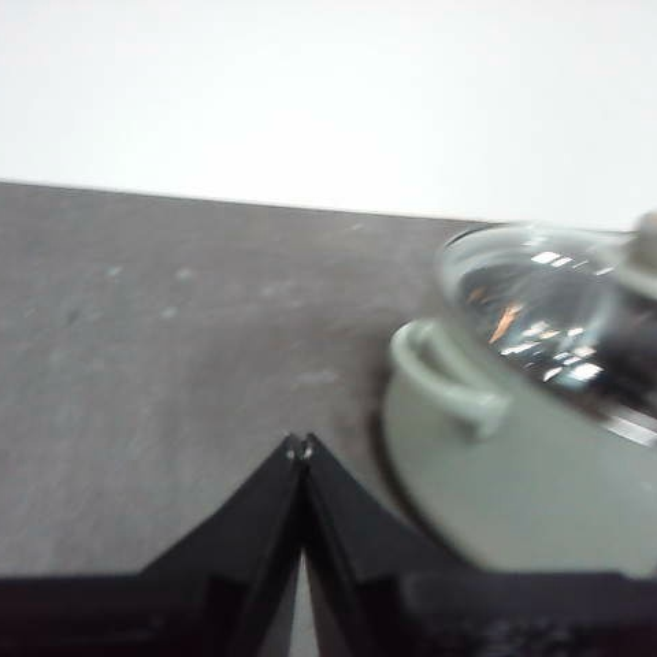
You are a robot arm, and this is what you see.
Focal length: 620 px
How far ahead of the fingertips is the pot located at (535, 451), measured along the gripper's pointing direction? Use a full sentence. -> The forward offset of the pot located at (535, 451) from the gripper's fingertips along the gripper's pointing direction is 14.0 cm.
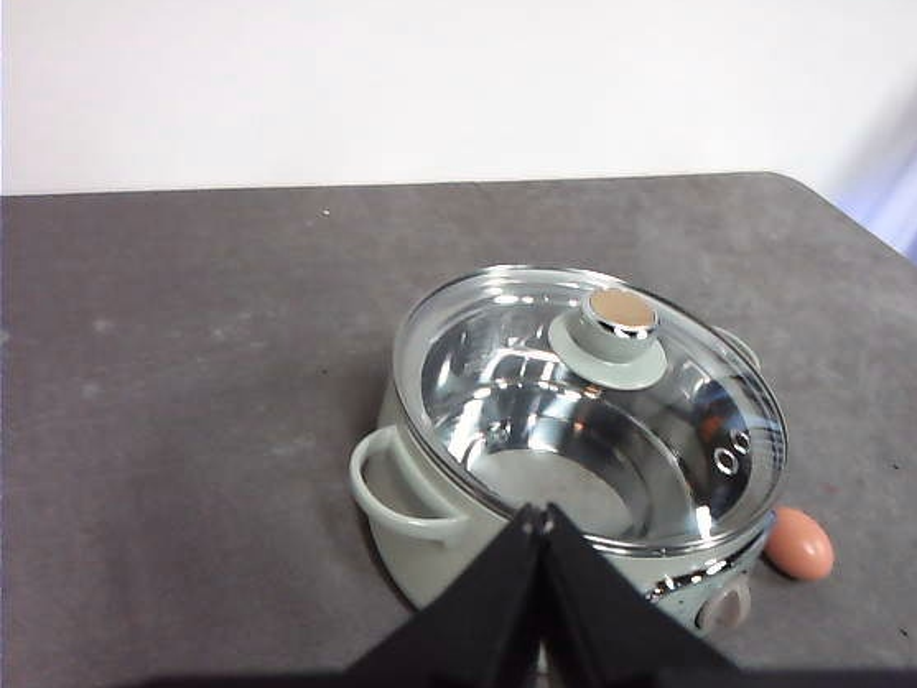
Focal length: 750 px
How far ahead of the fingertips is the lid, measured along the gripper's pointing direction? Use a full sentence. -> The forward offset of the lid from the gripper's fingertips along the gripper's pointing direction is 39.5 cm.
